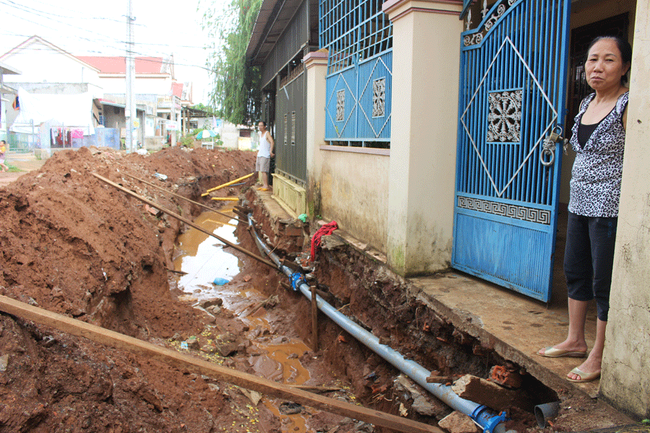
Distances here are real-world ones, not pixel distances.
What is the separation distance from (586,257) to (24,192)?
19.5 ft

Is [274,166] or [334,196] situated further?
[274,166]

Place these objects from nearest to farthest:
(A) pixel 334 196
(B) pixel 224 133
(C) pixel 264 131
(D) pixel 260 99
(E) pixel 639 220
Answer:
1. (E) pixel 639 220
2. (A) pixel 334 196
3. (C) pixel 264 131
4. (D) pixel 260 99
5. (B) pixel 224 133

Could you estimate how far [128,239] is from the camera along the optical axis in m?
7.02

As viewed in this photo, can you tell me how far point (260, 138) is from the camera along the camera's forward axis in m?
12.6

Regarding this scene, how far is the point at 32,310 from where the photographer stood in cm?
255

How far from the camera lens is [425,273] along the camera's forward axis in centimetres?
441

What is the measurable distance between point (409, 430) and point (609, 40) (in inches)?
95.2

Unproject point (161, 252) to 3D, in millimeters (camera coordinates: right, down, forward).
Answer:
(-2971, 649, 8680)

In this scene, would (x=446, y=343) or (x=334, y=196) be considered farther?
(x=334, y=196)

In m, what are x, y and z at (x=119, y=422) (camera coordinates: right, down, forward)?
(-1.17, 1.17, 2.72)

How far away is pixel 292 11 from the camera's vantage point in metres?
9.88

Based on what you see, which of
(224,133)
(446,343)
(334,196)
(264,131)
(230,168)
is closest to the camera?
(446,343)

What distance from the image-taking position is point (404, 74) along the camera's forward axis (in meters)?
4.23

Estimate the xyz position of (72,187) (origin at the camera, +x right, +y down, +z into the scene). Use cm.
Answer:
(-368, -42, 696)

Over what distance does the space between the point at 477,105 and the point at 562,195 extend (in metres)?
3.31

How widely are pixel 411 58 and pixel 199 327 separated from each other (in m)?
4.01

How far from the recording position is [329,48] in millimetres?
7363

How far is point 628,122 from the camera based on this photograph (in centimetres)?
215

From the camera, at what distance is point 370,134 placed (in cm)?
562

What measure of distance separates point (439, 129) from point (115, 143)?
80.1ft

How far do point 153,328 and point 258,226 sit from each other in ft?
16.9

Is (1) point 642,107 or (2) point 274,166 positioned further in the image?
(2) point 274,166
